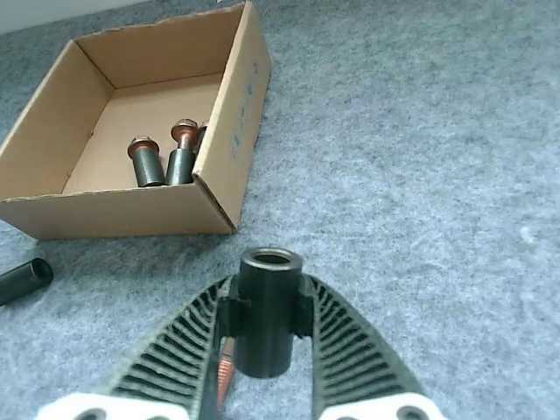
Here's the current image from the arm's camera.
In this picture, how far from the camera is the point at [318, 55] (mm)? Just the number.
302
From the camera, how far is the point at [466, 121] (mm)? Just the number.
230
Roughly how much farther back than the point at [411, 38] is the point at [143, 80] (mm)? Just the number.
49
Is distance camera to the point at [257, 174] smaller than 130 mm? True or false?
False.
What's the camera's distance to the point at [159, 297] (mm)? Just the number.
219
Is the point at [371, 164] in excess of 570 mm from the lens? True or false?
False.
